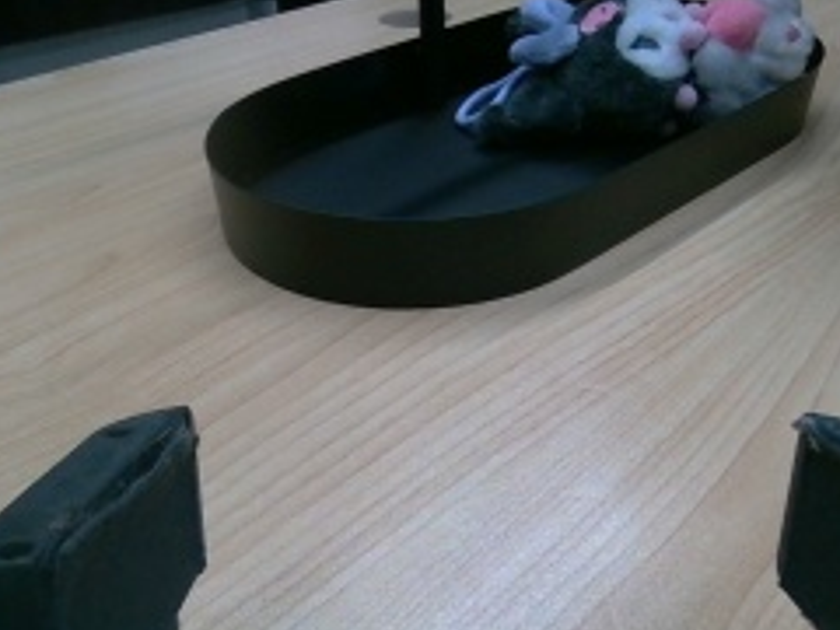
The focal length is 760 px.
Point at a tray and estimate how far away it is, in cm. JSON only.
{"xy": [414, 229], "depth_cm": 22.1}
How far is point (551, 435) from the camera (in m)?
0.193
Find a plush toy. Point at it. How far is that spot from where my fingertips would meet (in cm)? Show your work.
Where the fingertips would meet: at (481, 460), depth: about 11.4 cm
Plush toy: at (754, 50), depth: about 29.8 cm
Forward = object depth - fingertip depth = 29.8 - 11.4 = 18.4 cm
Right of the fingertips: about 12.3 cm
Down from the fingertips: about -14.9 cm
Distance = sqrt(forward^2 + right^2 + down^2) = sqrt(18.4^2 + 12.3^2 + (-14.9)^2) = 26.7 cm
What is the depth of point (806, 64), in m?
0.313
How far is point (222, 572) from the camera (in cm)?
16.6
